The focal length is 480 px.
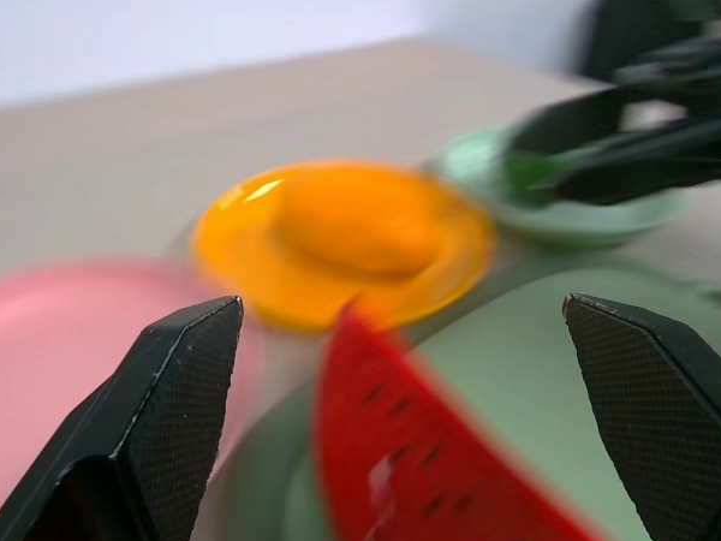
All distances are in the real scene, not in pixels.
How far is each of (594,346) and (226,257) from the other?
0.825 feet

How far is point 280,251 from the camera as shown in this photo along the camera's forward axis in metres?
0.317

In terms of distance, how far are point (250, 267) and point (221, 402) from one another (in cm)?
21.7

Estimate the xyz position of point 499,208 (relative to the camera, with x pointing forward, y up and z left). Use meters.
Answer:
(0.344, 0.045, -0.101)

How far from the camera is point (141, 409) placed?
61 mm

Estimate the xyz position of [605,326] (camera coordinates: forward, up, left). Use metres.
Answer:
(0.086, -0.010, -0.045)

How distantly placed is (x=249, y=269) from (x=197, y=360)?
0.224 meters

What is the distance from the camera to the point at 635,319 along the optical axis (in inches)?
3.11

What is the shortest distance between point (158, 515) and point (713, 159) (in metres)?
0.223

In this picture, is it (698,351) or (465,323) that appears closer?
(698,351)

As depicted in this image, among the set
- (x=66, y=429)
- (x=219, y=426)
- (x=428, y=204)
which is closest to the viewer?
(x=66, y=429)

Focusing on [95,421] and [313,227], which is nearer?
[95,421]

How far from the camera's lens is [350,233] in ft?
0.969

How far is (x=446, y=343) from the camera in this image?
0.255 meters

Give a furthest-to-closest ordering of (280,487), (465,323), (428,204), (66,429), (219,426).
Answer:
(428,204) > (465,323) > (280,487) > (219,426) > (66,429)

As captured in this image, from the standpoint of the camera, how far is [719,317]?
0.913 ft

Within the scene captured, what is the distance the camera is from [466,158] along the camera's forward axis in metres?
0.426

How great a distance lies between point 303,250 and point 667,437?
25.7 cm

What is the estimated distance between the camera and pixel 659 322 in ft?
0.252

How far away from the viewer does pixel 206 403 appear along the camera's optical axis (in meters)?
0.080

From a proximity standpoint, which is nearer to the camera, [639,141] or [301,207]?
[639,141]

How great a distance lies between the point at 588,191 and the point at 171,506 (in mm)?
198

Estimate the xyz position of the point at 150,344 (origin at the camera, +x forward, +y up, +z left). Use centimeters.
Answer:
(7.2, -1.1, 3.2)
